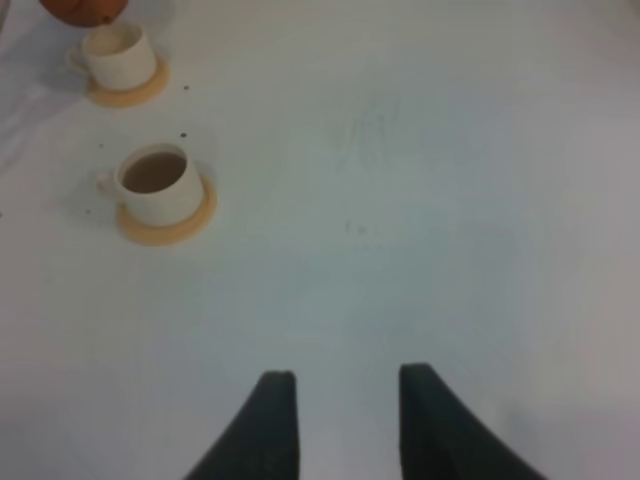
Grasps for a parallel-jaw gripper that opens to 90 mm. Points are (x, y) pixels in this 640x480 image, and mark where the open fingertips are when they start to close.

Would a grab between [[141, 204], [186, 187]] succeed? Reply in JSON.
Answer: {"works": false, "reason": "too_narrow"}

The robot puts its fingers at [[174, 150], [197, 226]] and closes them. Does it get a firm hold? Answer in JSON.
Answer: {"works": true}

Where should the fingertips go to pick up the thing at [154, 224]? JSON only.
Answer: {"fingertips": [[114, 215], [213, 177]]}

